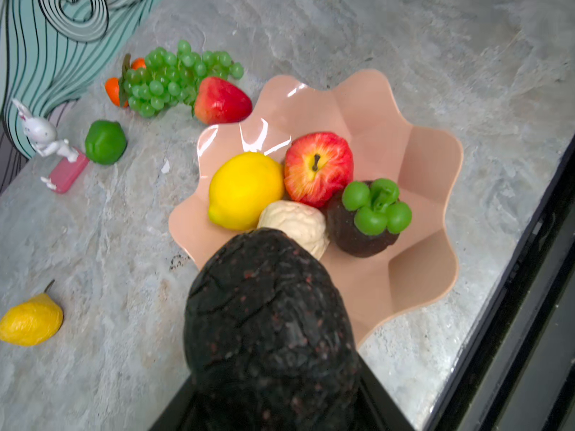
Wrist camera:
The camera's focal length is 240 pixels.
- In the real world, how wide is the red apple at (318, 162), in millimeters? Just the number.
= 60
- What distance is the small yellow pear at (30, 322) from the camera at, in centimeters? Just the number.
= 28.7
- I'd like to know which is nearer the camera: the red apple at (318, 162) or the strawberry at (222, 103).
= red apple
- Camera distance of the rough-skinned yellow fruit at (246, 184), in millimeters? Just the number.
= 218
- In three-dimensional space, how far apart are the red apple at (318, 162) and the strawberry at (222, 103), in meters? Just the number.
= 0.178
